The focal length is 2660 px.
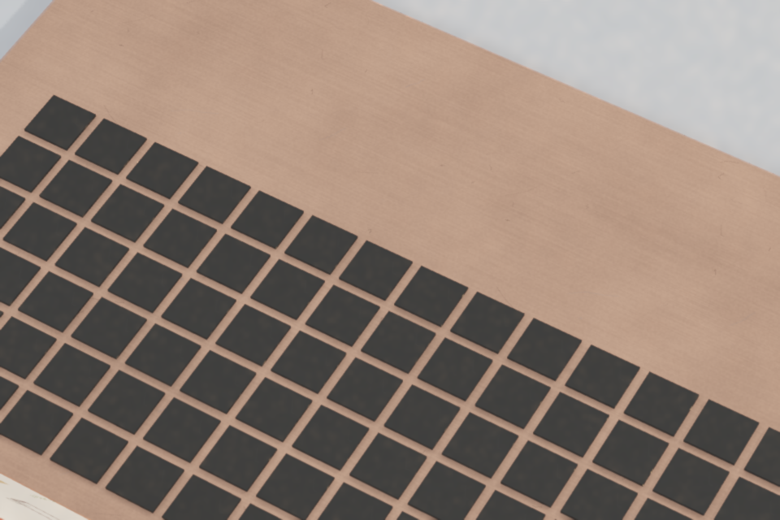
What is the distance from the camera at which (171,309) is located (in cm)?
78.1

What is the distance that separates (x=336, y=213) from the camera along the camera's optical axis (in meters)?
0.803

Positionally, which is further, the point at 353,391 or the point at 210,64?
the point at 210,64

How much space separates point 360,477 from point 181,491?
0.165 feet

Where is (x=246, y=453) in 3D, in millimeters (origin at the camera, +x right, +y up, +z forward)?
(-41, -55, 751)

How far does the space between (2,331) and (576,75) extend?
20.4 centimetres

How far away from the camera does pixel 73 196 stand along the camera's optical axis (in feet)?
2.648

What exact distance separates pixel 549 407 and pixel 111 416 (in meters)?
0.125

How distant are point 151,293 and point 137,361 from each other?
24 mm

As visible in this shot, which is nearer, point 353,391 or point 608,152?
point 353,391

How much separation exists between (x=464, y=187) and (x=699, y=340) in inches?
3.49

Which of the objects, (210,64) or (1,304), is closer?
(1,304)

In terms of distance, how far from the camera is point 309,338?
77.4 cm

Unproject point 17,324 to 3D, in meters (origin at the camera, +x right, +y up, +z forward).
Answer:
(-0.109, -0.019, 0.779)

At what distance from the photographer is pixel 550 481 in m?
0.744

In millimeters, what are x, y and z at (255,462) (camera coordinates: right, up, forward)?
(-38, -57, 749)

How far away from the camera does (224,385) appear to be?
2.510ft

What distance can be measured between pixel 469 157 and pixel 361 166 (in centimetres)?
3.3

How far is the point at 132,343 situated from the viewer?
775 millimetres

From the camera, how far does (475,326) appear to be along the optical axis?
776 mm

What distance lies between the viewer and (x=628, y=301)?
0.782 meters
